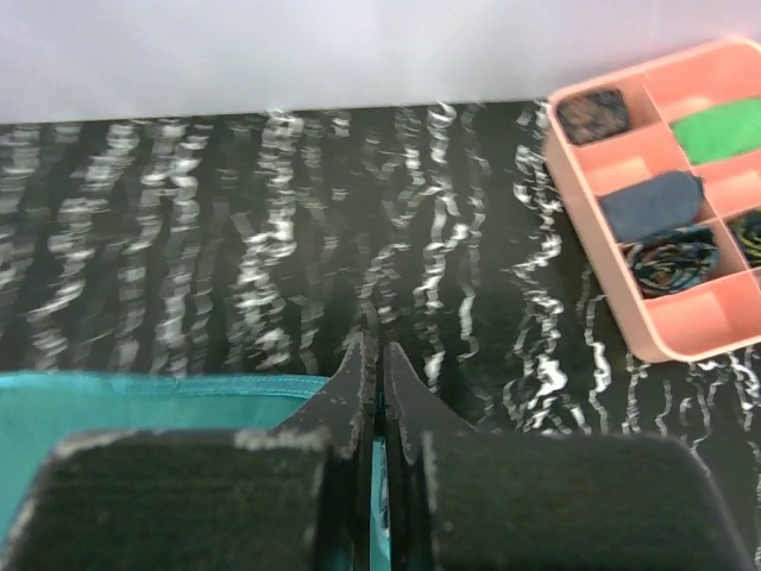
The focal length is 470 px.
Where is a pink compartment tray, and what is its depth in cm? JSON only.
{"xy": [678, 226], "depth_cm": 45.6}
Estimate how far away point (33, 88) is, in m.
0.612
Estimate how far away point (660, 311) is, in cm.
48.8
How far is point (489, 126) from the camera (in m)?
0.593
